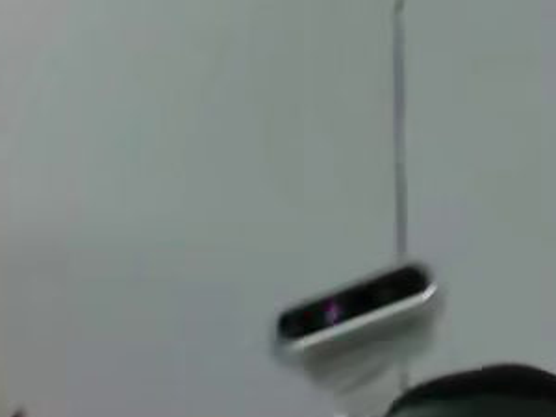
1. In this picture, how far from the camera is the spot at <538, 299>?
949 millimetres
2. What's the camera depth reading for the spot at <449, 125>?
1012 millimetres
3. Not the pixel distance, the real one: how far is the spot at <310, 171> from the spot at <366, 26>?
157 millimetres
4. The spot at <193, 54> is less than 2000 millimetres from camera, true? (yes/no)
yes
